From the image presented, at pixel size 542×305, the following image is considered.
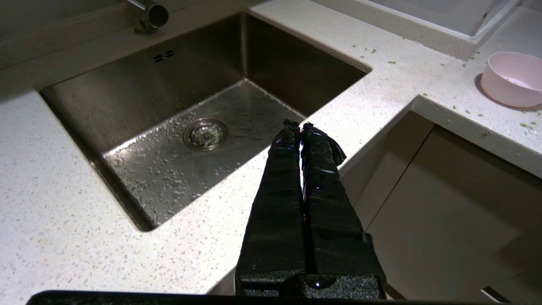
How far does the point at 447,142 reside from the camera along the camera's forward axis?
1.713 ft

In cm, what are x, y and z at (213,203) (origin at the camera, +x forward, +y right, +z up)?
(34.1, -7.1, -5.8)

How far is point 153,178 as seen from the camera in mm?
628

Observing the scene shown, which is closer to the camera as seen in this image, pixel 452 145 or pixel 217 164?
pixel 452 145

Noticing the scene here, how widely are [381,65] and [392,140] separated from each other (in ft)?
0.542

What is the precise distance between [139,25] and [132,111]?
19.0cm

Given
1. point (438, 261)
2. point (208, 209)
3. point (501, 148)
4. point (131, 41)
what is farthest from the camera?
point (438, 261)

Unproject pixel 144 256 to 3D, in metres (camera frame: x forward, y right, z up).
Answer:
(0.296, -0.136, -0.107)

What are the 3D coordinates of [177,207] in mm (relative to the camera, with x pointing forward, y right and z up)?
(581, -196, -105)

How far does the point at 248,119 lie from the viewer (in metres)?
0.756

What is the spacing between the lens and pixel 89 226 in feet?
1.042

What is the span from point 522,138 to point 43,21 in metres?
0.880

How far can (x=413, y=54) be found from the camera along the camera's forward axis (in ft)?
1.923

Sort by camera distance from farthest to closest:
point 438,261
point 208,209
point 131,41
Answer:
point 438,261, point 131,41, point 208,209

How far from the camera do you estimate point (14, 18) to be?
1.673 ft

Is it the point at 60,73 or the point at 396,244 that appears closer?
the point at 60,73

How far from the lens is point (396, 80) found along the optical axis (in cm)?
52.6

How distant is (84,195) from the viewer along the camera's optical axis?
344 millimetres

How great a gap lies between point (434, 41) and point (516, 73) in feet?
0.528

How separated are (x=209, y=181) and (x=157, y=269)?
1.133 ft

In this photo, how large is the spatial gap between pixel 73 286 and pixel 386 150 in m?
0.605

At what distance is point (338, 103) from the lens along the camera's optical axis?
0.480m
